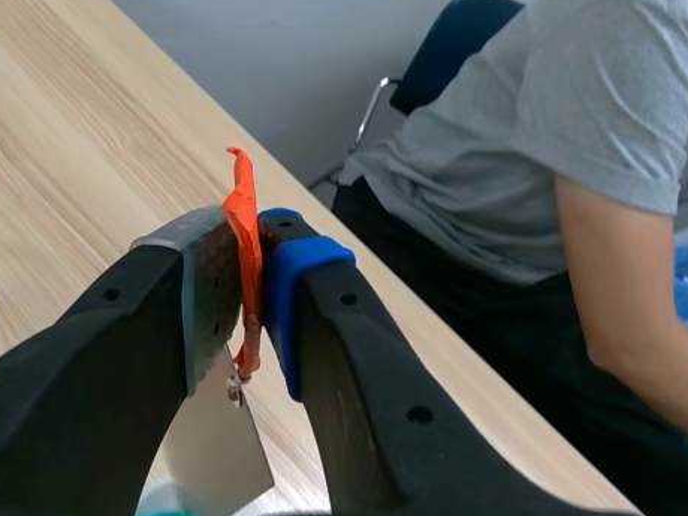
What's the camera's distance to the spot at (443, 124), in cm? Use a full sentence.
The estimated depth of the spot at (443, 124) from the camera is 81.0 cm.
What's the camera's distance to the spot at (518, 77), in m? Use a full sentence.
The spot at (518, 77) sits 0.709 m from the camera.
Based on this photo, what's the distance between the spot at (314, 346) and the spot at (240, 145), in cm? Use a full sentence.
Measured point to point, the spot at (314, 346) and the spot at (240, 145) are 52.9 cm apart.
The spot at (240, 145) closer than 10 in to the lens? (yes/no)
No.
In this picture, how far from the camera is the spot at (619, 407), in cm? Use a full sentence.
From the lens, the spot at (619, 407) is about 79.3 cm away.
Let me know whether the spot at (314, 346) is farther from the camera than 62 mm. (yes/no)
Yes.
